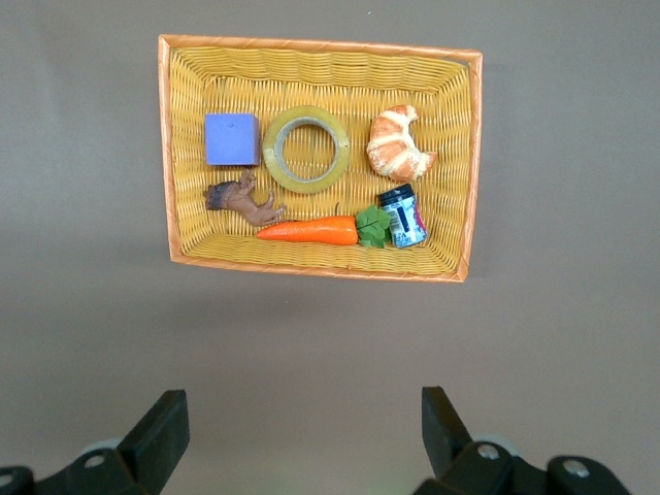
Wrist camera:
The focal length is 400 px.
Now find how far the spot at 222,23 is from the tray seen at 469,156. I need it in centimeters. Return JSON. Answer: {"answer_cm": 37}
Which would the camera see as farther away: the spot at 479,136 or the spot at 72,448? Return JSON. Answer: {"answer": "spot at 72,448"}
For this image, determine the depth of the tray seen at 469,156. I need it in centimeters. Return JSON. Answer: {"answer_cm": 50}
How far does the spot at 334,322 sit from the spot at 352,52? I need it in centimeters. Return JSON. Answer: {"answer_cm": 36}
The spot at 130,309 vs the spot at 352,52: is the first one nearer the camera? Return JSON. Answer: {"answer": false}
